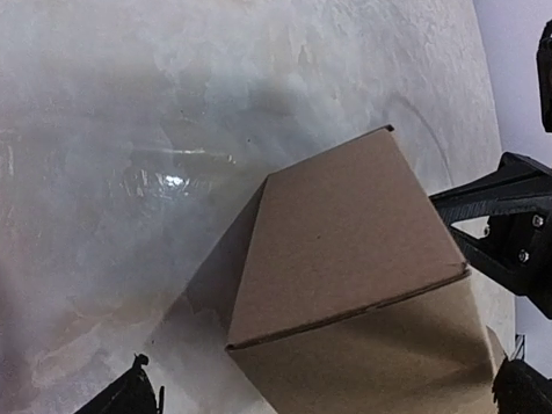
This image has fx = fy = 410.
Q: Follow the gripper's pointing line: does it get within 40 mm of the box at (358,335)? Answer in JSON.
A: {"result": true}
